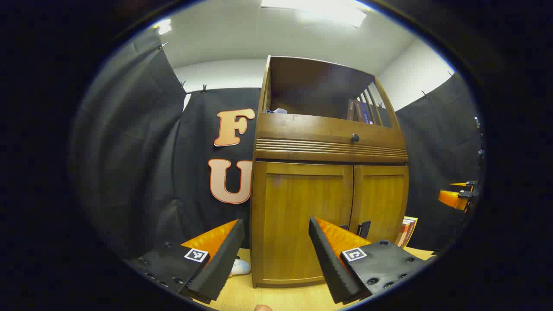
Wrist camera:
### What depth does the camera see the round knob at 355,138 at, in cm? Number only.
35.8

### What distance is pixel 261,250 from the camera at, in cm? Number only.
30.4

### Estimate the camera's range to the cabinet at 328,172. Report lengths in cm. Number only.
35.4

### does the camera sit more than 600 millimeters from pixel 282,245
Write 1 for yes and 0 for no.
0

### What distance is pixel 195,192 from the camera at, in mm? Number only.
837

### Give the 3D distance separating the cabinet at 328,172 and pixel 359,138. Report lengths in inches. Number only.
6.1

